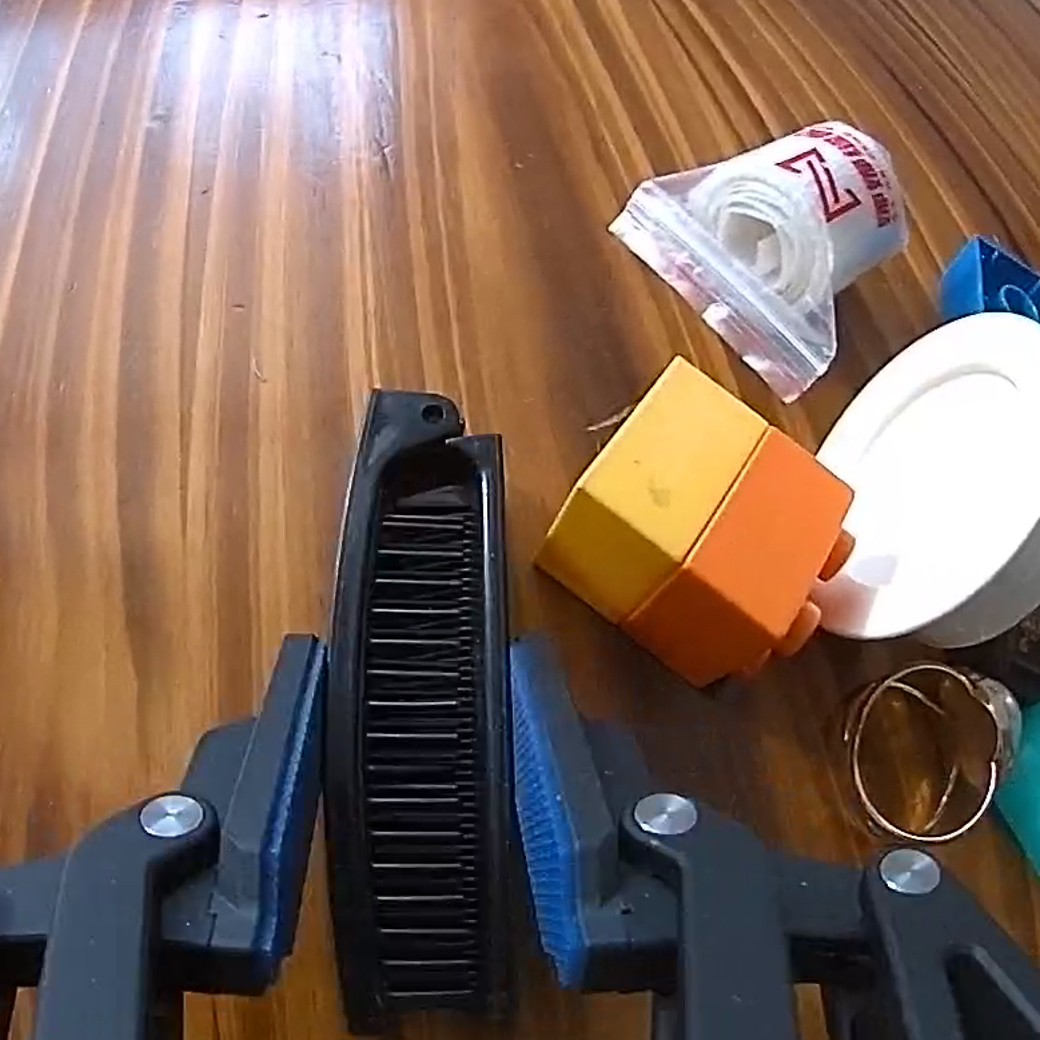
Were the wrist camera rolled upside down about its lens axis, would the black comb show up to the right or left of the yellow-orange block near (661, 477)?
right
If a divider were set up midway between the yellow-orange block near (661, 477) and the black comb, which compartment would the yellow-orange block near (661, 477) end up in, from the camera's view: left or right?
right
